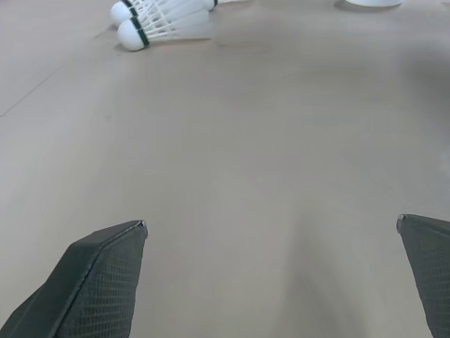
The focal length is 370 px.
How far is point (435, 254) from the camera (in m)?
0.083
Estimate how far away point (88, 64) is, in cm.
32.0
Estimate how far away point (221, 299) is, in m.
0.140
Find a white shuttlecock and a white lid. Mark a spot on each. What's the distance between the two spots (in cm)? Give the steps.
White shuttlecock: at (167, 19), depth ≈ 31.6 cm
White lid: at (127, 35), depth ≈ 31.0 cm
Difference across the image ≈ 3.7 cm
Depth difference = 31.6 - 31.0 = 0.6 cm
Distance = √(difference across the image² + depth difference²) = √(3.7² + 0.6²) = 3.7 cm
